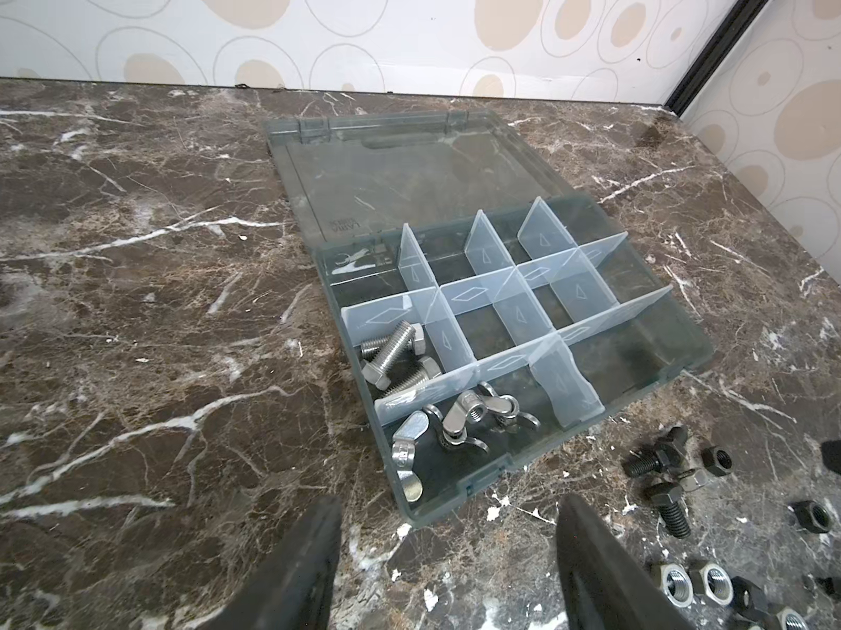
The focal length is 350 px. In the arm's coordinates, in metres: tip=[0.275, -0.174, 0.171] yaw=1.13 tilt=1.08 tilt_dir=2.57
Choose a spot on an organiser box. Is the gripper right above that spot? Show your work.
Organiser box: at (455, 494)
Going straight down, the gripper lands at: (388, 547)
Offset right in the picture ~ 0.033 m
Offset up in the picture ~ 0.022 m
Picture right, in the arm's axes = (cos(yaw), sin(yaw)) = (cos(1.13), sin(1.13)) = (0.427, 0.904)
Picture up, in the arm's axes = (-sin(yaw), cos(yaw)) = (-0.904, 0.427)
Move = offset right * picture right + offset up * picture up = 0.033 * (0.427, 0.904) + 0.022 * (-0.904, 0.427) = (-0.006, 0.039) m
Target = tip + move = (0.275, -0.174) + (-0.006, 0.039) = (0.269, -0.135) m
Length of the move = sqrt((-0.006)**2 + 0.039**2) = 0.039 m
Lined up (within 0.02 m)? 0.039 >= 0.02, so no
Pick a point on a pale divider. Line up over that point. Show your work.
Pale divider: at (568, 382)
Going straight down, the gripper lands at: (388, 547)
Offset right in the picture ~ 0.125 m
Offset up in the picture ~ 0.100 m
Picture right, in the arm's axes = (cos(yaw), sin(yaw)) = (cos(1.13), sin(1.13)) = (0.427, 0.904)
Picture up, in the arm's axes = (-sin(yaw), cos(yaw)) = (-0.904, 0.427)
Move = offset right * picture right + offset up * picture up = 0.125 * (0.427, 0.904) + 0.100 * (-0.904, 0.427) = (-0.037, 0.156) m
Target = tip + move = (0.275, -0.174) + (-0.037, 0.156) = (0.238, -0.018) m
Length of the move = sqrt((-0.037)**2 + 0.156**2) = 0.160 m
Lined up already (within 0.02 m)? 0.160 >= 0.02, so no
